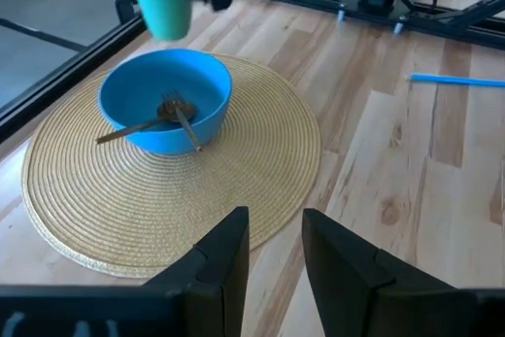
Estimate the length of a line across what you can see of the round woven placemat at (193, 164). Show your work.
Physical size ≈ 36.6 cm
Endpoints: (24, 191), (320, 144)
Size in the image = √((320 - 24)² + (191 - 144)²) = 300 px
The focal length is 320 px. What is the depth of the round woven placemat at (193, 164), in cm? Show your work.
Depth = focal length × physical size / size in the image = 320 × 36.6 / 300 = 39.0 cm
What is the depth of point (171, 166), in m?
0.391
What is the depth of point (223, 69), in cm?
39.1
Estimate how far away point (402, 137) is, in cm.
43.1
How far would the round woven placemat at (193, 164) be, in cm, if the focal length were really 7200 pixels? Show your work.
Depth = focal length × physical size / size in the image = 7200 × 36.6 / 300 = 878.4 cm
